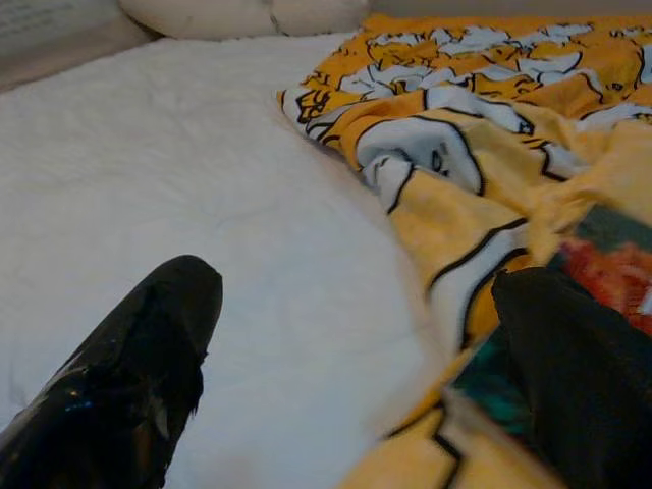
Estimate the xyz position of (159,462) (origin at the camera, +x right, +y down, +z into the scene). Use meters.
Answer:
(-0.027, 0.036, 0.069)

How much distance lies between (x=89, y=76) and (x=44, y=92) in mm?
116

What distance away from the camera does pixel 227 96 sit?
30.77 inches

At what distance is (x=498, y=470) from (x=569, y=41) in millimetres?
915

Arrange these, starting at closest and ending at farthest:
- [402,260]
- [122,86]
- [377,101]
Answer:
[402,260] → [377,101] → [122,86]

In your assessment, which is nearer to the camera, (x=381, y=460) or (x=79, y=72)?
(x=381, y=460)

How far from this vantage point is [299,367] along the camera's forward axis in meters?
0.291

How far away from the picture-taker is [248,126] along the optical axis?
0.650 meters

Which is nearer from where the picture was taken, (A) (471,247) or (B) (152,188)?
(A) (471,247)

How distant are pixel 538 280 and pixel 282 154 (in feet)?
1.628

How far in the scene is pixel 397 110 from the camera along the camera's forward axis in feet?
1.488

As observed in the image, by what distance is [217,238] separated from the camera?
424 millimetres

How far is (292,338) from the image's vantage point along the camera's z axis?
311mm

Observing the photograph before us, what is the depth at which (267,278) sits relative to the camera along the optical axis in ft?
1.204

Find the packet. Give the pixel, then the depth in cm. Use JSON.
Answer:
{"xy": [601, 267], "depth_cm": 26.0}

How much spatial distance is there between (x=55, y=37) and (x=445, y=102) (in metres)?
1.100

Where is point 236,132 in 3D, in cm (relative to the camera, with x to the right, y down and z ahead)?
(-13.5, -17.0, 63.6)

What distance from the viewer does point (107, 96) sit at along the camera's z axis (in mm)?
864
